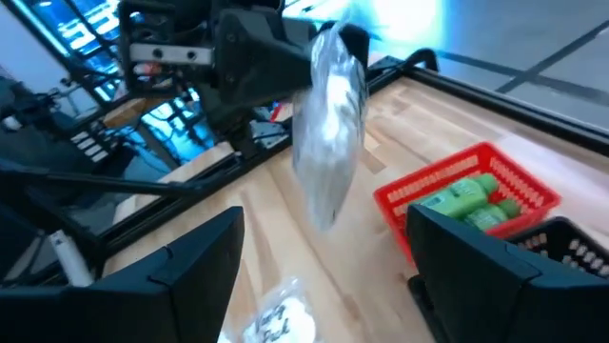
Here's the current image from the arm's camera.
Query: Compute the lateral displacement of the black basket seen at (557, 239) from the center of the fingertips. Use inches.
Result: 9in to the right
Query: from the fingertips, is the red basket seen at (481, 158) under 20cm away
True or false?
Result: false
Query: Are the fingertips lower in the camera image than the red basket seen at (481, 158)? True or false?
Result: true
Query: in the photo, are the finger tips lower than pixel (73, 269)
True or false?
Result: false
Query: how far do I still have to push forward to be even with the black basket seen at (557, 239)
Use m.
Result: roughly 0.15m
